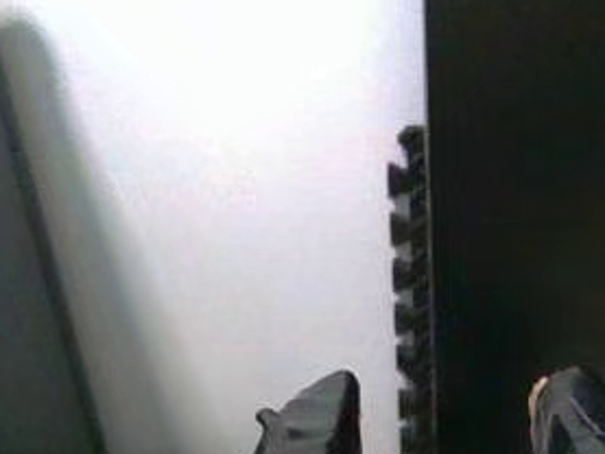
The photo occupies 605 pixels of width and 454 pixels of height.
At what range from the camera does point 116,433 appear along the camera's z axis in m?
0.980

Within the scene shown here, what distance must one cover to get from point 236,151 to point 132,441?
0.373m

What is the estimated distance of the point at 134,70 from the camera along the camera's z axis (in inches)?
31.23

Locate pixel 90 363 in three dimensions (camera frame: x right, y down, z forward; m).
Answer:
(-0.221, 0.144, 0.933)

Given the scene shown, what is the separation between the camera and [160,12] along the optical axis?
0.767 meters

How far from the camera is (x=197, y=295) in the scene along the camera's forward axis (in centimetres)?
90.0

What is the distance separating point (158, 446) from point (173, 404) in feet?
0.210

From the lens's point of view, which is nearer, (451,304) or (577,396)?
(577,396)

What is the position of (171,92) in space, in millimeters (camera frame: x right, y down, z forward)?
(-115, -117, 801)

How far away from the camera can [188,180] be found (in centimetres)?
84.0

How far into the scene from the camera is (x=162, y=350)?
93.0 cm

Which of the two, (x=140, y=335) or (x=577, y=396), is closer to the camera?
(x=577, y=396)

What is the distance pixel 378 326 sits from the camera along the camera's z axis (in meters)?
0.909

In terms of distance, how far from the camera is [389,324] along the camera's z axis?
0.907 m

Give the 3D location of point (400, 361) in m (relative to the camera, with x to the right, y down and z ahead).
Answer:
(0.092, 0.127, 0.821)

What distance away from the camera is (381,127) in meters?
0.806

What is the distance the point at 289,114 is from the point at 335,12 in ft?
0.331

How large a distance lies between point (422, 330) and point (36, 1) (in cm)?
43.4

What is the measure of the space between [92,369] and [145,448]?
12.3 centimetres

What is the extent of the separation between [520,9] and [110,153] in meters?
0.399
